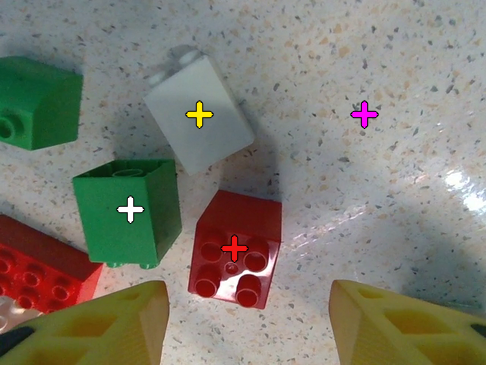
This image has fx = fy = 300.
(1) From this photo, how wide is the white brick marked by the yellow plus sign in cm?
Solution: Approx. 3.3 centimeters
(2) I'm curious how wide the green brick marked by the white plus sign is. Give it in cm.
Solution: Approx. 4.3 centimeters
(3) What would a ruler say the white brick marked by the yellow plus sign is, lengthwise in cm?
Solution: Approx. 5.0 centimeters
